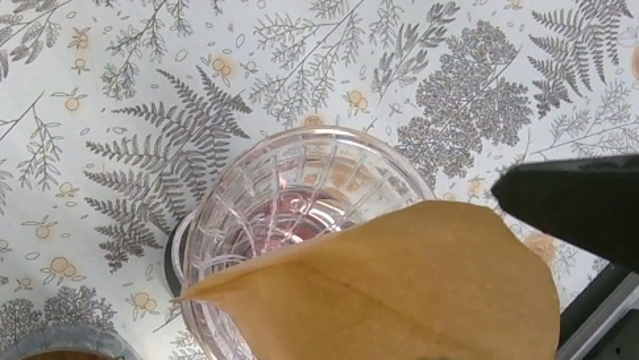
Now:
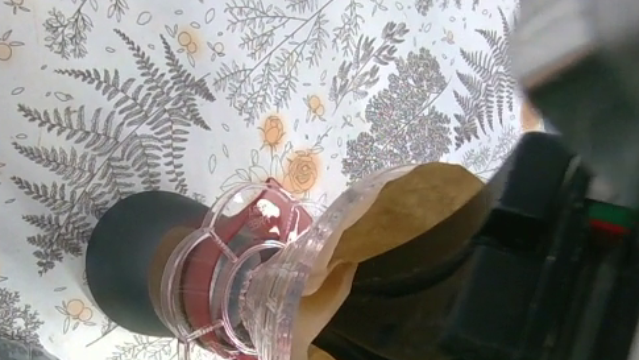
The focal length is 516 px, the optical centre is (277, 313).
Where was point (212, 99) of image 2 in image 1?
[249, 111]
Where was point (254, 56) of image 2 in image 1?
[287, 66]
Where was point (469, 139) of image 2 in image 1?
[558, 104]
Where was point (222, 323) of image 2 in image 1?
moved
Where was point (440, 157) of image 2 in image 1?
[519, 130]
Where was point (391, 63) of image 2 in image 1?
[442, 44]
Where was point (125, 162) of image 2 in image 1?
[175, 176]
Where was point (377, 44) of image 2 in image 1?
[422, 29]
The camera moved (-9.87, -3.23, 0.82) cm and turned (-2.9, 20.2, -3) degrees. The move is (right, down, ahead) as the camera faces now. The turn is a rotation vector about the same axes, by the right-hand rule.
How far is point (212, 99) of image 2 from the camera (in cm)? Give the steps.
Same point in image 1: (249, 111)
Lens distortion: small
Corrected for the turn = (249, 111) rotated by (2.9, -20.2, 3) degrees = (65, 55)
Disparity in x = 65 − 212 = -147 px
Pixels from centre = 65 − 277 = -212 px
Depth = (focal length × move right − pixels from centre × move ahead) / disparity = (516 × (-9.87) − (-212) × 0.82) / (-147) = (-5092.92 − (-173.84)) / (-147) = -4919.08 / (-147) = 33.5 cm
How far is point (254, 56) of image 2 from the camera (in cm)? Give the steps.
Same point in image 1: (287, 66)
Lens distortion: small
Corrected for the turn = (287, 66) rotated by (2.9, -20.2, 3) degrees = (111, 14)
Disparity in x = 111 − 254 = -143 px
Pixels from centre = 111 − 277 = -166 px
Depth = (focal length × move right − pixels from centre × move ahead) / disparity = (516 × (-9.87) − (-166) × 0.82) / (-143) = (-5092.92 − (-136.12)) / (-143) = -4956.8 / (-143) = 34.7 cm
